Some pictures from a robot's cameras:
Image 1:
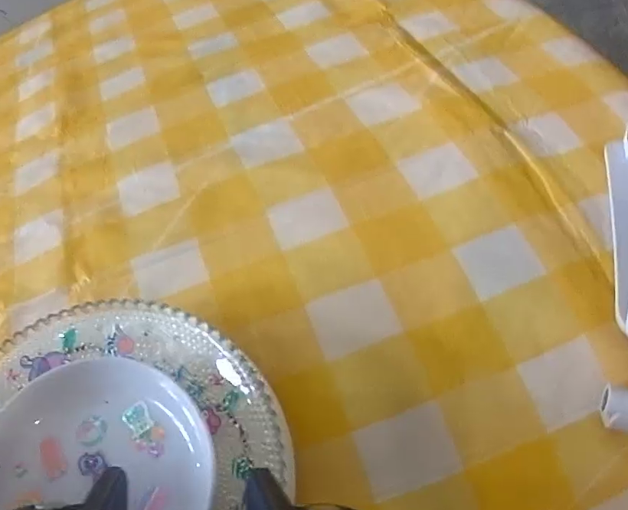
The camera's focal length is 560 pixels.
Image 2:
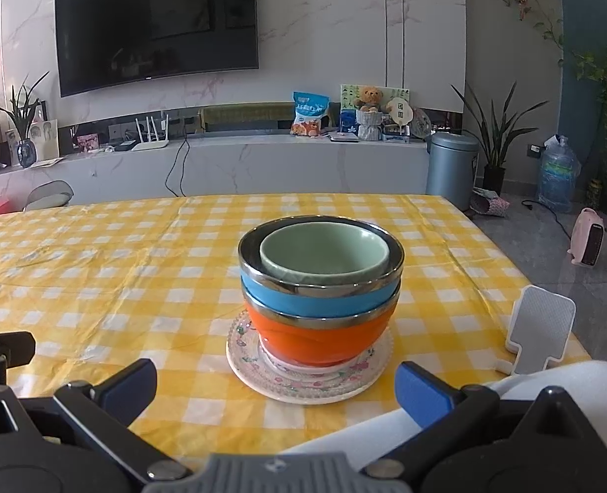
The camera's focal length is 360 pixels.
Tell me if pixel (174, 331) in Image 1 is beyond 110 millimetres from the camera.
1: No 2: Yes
2
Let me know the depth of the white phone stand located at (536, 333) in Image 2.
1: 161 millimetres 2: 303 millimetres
2
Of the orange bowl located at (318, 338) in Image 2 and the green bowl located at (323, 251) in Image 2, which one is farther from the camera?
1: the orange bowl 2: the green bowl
2
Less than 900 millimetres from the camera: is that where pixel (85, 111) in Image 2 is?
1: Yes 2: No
2
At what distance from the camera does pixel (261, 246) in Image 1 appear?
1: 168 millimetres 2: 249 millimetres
2
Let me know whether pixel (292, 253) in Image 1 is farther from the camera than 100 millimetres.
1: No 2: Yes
2
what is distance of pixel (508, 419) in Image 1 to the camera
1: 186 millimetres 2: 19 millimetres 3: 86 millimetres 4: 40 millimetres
1
